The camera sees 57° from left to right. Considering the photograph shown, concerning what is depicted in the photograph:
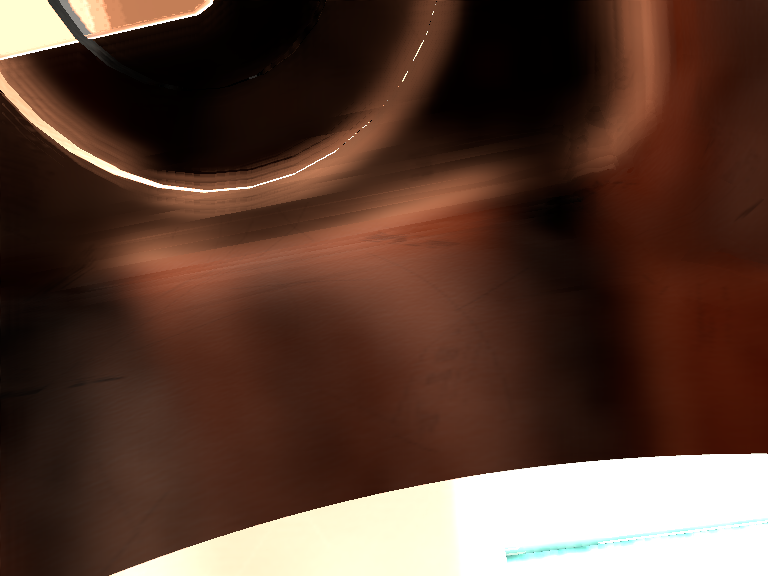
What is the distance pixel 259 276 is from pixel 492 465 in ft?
0.109

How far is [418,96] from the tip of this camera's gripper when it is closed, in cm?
9.8

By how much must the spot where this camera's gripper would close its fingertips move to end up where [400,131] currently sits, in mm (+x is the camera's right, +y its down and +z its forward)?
(5, 19, -96)

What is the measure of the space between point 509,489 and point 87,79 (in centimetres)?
5.3

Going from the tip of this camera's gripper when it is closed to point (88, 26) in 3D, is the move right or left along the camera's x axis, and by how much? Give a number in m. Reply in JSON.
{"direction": "left", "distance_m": 0.020}

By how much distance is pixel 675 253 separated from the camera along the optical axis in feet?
0.117

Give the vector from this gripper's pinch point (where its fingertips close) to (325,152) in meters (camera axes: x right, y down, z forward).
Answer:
(-0.001, 0.021, -0.095)

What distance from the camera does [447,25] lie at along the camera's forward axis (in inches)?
2.26

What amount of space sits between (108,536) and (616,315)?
21 millimetres

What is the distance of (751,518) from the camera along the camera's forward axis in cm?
6.2

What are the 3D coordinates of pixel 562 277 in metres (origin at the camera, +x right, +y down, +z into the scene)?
(0.009, -0.001, 0.037)

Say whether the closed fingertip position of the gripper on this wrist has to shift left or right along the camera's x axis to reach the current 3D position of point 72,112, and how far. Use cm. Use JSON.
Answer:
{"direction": "left", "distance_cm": 2.3}

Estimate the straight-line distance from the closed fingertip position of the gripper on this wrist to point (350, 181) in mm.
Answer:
99

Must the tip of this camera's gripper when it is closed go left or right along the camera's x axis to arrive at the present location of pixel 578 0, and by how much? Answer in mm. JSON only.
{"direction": "right", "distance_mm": 19}

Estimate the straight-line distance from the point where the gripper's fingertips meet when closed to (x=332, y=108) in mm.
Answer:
97

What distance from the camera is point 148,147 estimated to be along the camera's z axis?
0.062 m

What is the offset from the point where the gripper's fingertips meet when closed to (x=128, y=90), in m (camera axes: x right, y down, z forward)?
(-0.018, 0.016, -0.095)
